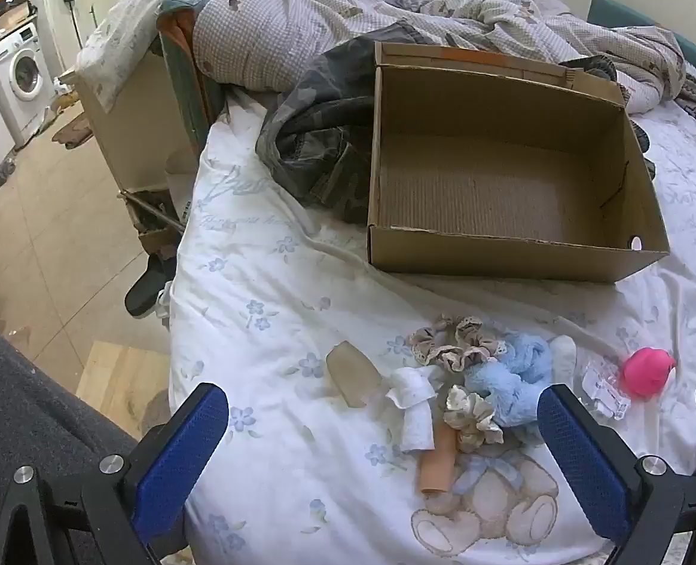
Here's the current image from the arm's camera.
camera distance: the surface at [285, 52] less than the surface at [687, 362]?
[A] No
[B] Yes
A
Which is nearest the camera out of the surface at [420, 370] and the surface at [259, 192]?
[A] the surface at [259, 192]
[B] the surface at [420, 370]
B
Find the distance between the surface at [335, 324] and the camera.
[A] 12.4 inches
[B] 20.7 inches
A
